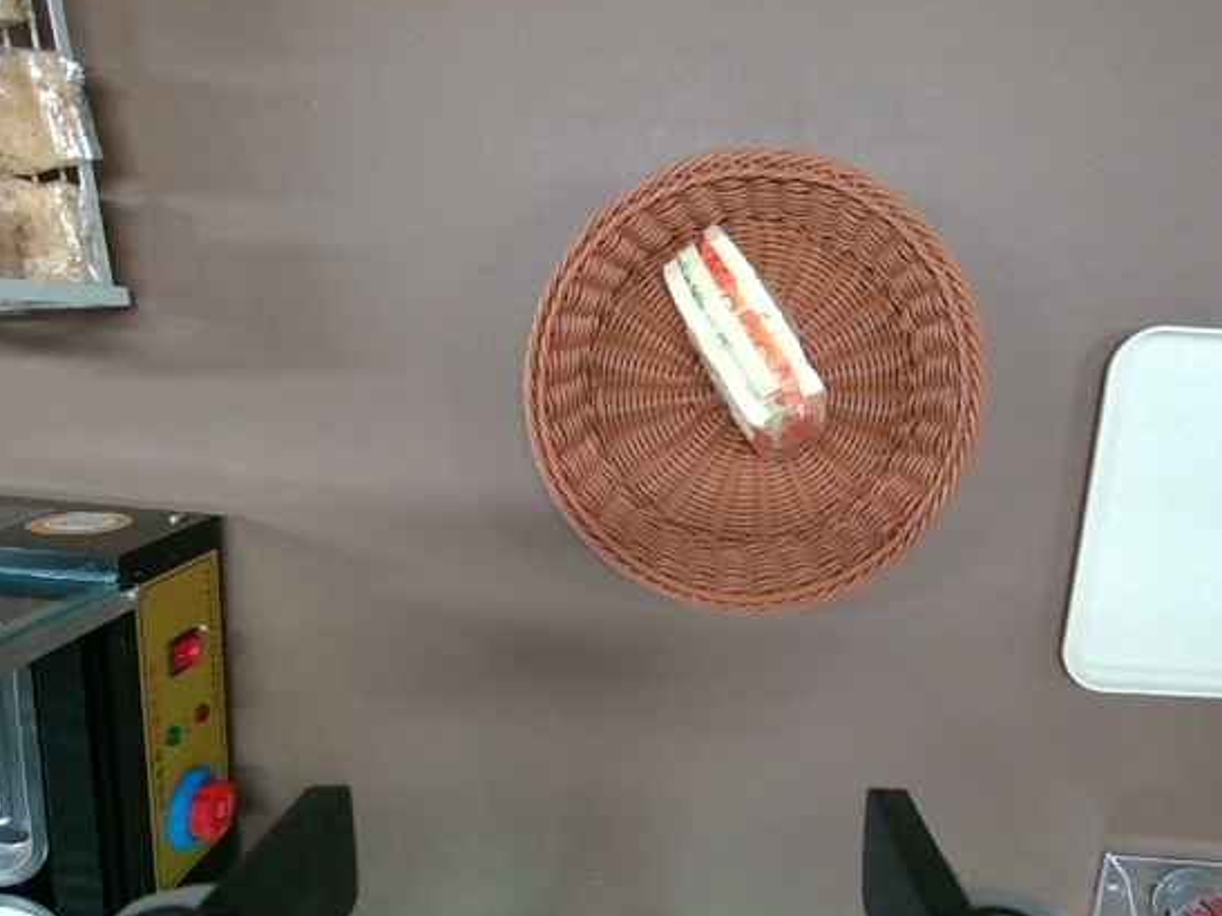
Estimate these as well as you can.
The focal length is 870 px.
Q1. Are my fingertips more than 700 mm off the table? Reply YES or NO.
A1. NO

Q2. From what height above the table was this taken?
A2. approximately 613 mm

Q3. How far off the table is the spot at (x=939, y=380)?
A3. approximately 38 mm

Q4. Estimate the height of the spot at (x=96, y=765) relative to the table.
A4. approximately 132 mm

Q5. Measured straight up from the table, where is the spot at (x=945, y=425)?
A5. approximately 47 mm

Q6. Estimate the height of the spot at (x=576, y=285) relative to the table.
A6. approximately 48 mm

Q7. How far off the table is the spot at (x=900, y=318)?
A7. approximately 16 mm

